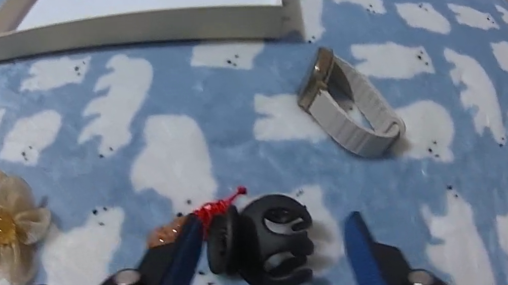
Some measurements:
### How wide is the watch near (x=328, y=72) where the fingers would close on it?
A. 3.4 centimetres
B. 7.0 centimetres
B

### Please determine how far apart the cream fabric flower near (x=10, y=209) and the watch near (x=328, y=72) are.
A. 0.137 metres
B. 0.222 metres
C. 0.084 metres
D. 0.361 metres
B

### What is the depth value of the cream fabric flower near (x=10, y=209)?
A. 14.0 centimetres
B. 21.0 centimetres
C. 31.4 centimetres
A

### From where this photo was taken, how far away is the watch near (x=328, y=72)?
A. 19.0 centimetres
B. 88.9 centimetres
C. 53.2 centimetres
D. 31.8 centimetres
A

